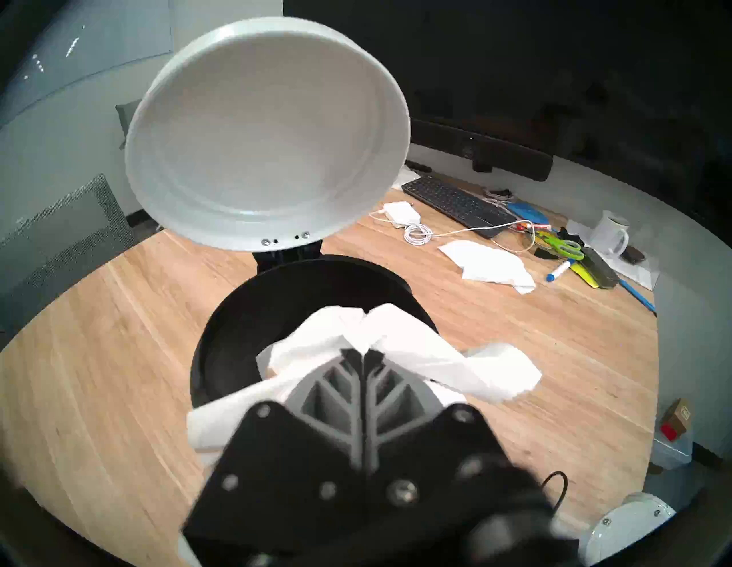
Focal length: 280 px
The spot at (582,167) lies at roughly 71.5 cm from the camera.
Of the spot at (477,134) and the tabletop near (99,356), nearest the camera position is the tabletop near (99,356).
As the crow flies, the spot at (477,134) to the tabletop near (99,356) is 101.6 cm.
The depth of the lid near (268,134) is 18.0 cm.
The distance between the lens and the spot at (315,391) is 9.4 cm.
